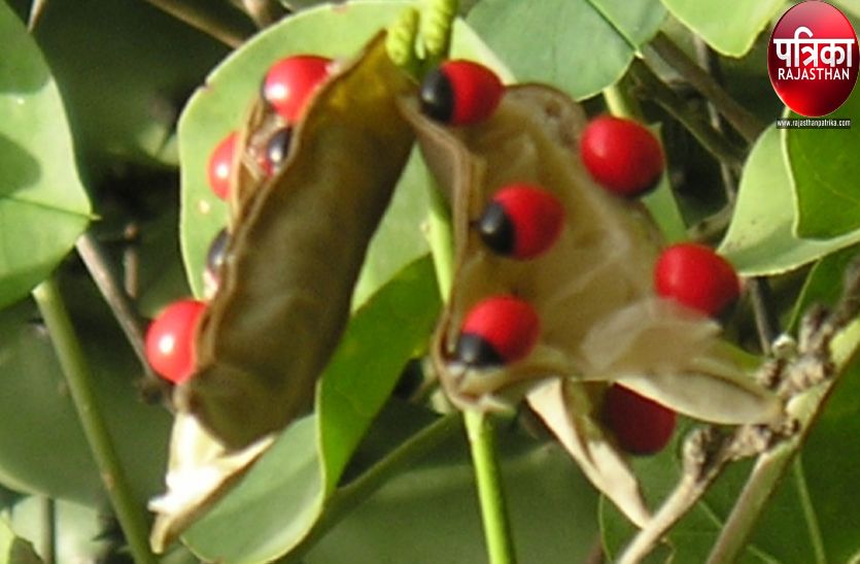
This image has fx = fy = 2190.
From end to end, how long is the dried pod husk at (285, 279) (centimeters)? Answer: 3.7 centimeters.
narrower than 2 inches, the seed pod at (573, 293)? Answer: Yes.
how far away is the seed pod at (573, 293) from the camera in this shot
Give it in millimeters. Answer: 149 millimeters.
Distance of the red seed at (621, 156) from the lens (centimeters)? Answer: 15.2 centimeters.
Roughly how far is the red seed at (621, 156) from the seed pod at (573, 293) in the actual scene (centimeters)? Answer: 1.1 centimeters.
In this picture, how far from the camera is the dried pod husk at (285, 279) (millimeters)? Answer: 147 millimeters.
